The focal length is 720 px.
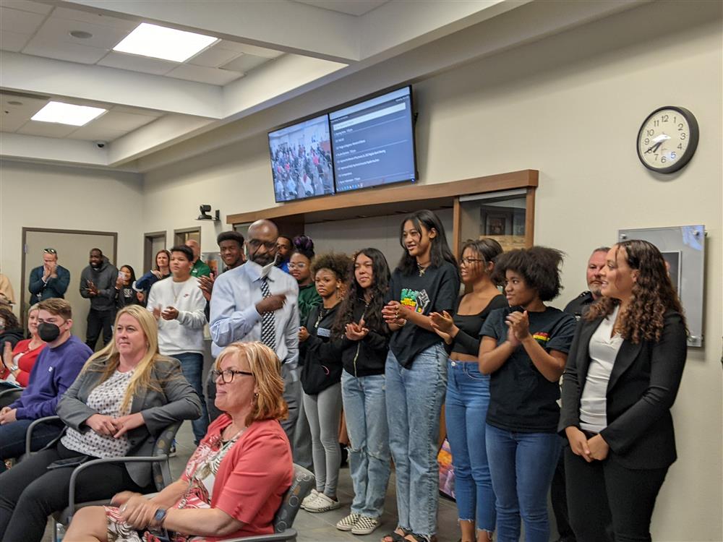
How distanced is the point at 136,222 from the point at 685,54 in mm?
9075

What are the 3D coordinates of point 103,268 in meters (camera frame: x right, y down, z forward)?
(-3.58, -0.04, 10.02)

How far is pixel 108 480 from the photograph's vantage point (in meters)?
2.94

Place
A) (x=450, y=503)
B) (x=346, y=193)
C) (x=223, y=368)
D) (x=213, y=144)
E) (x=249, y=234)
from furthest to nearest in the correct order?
(x=213, y=144) → (x=346, y=193) → (x=450, y=503) → (x=249, y=234) → (x=223, y=368)

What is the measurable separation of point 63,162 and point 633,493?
9.67 metres

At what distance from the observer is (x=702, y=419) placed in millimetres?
3508

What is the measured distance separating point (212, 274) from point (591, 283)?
3.15 meters

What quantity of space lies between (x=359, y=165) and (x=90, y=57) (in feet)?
8.85

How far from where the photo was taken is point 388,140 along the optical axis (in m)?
5.58

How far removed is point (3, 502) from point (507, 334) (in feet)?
7.24

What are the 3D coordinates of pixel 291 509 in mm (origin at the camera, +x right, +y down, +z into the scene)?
(-216, 739, 2242)

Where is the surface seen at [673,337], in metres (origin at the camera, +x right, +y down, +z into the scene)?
(1.05, 0.22, 2.43)

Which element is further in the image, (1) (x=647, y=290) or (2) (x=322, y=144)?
(2) (x=322, y=144)

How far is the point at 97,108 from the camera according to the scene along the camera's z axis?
8.16 meters

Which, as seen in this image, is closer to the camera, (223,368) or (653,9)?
(223,368)

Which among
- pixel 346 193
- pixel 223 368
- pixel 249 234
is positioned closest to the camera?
pixel 223 368

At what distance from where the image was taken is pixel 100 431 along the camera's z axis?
118 inches

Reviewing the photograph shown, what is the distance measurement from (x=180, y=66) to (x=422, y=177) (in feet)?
8.93

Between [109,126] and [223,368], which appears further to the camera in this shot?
[109,126]

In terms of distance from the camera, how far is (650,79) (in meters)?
3.81

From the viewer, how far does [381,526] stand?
404cm

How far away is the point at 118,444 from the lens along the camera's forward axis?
3.04m

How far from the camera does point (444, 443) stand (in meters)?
4.67
